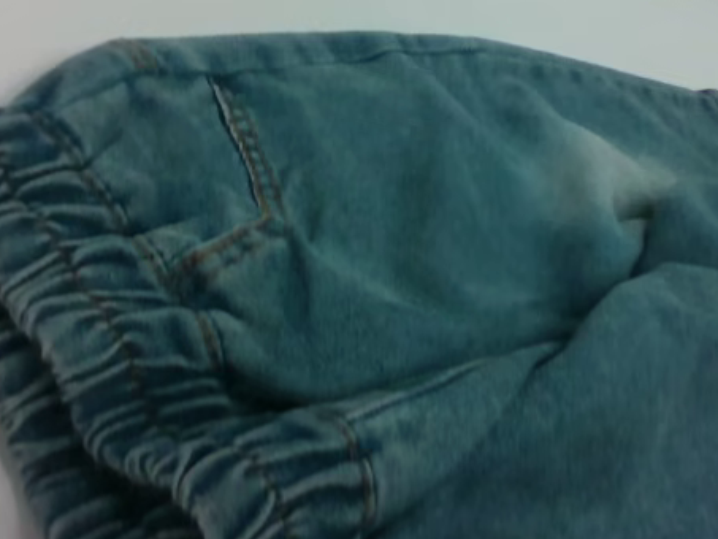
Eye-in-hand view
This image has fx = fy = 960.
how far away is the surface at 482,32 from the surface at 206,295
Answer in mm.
approx 285 mm
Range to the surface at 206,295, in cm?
The camera is 25.2 cm from the surface at 206,295.
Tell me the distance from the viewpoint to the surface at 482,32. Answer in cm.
Roughly 48.6 cm from the viewpoint.
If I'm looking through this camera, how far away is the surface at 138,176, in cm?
About 27.3 cm.
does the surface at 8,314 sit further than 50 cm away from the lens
No
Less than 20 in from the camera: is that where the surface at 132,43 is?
Yes
